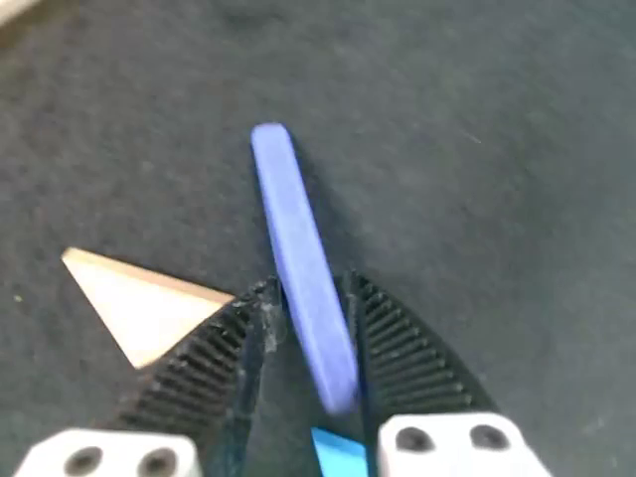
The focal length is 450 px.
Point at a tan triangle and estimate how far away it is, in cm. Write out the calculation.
Pixel: (144, 304)
Endpoints: (124, 352), (149, 270)
Size in pixels = √((149 − 124)² + (352 − 270)²) = 86 px
Real size ≈ 2.4 cm
Distance from the camera = focal length × real size ÷ size in pixels = 450 × 2.4 ÷ 86 = 12.6 cm
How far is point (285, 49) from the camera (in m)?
0.114
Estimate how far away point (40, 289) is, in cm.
12.1
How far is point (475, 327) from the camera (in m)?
0.157
